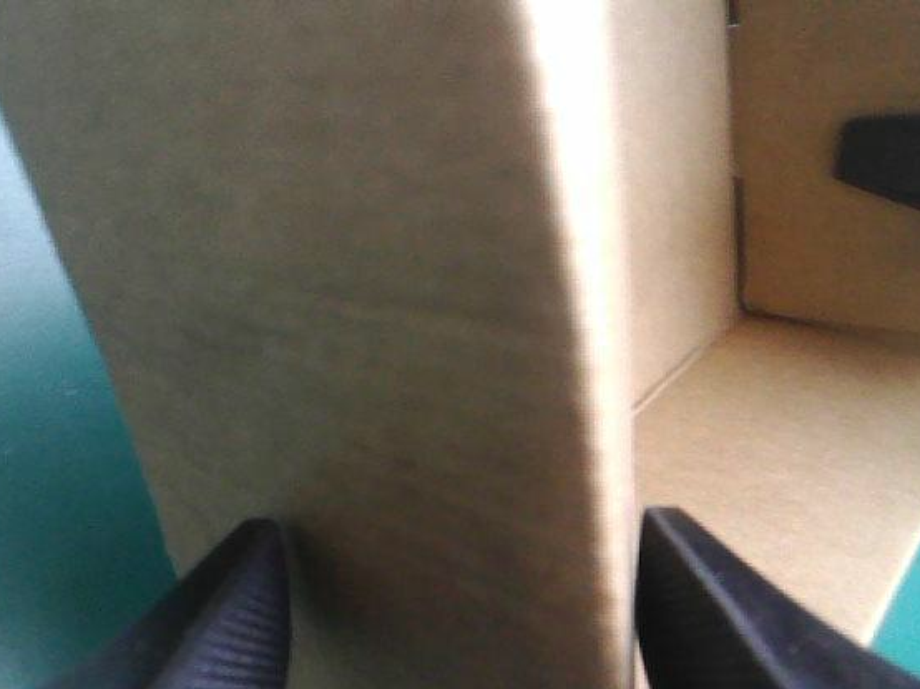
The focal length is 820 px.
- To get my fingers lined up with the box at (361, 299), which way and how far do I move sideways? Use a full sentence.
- The left-right offset of the box at (361, 299) with respect to the end effector is 0.5in to the left.
